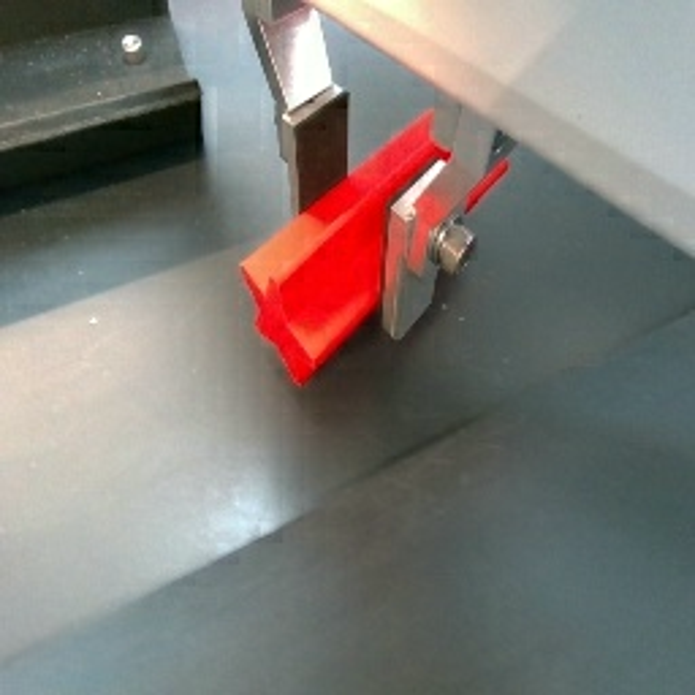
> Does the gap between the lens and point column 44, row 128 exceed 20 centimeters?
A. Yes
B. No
B.
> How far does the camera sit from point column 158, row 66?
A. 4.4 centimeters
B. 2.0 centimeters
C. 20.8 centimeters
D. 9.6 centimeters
C.
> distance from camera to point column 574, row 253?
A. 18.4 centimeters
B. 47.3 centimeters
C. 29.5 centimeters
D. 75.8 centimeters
A.
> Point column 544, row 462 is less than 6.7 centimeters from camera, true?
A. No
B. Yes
A.
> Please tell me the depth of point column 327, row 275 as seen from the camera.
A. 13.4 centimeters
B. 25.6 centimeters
A.
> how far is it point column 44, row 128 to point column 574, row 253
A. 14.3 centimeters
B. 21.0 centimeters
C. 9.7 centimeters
B.
